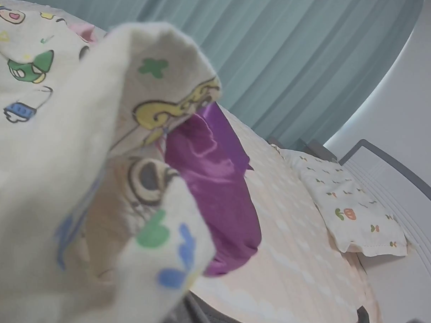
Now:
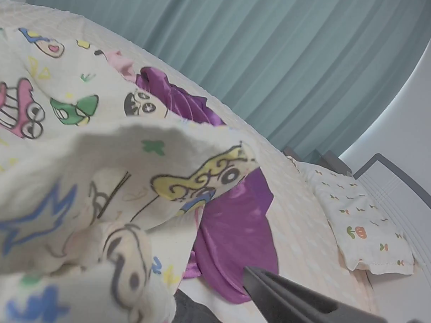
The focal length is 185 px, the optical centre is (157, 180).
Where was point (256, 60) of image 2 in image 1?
[238, 51]
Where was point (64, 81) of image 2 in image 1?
[23, 45]
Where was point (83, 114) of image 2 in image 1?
[39, 71]
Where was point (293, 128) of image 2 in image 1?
[277, 117]
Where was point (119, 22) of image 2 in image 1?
[100, 16]
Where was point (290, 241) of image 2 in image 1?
[275, 217]
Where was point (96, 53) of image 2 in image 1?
[58, 20]
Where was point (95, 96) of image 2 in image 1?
[51, 51]
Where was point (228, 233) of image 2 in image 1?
[193, 186]
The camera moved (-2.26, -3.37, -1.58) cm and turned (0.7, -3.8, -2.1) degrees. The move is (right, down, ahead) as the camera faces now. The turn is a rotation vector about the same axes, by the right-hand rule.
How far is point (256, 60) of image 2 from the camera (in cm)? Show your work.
Match in image 1: (238, 51)
Lens distortion: too large to triangulate
Estimated depth ≈ 97.2 cm
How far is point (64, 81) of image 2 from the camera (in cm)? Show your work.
Match in image 1: (23, 45)
Lens distortion: too large to triangulate
Estimated depth ≈ 13.8 cm
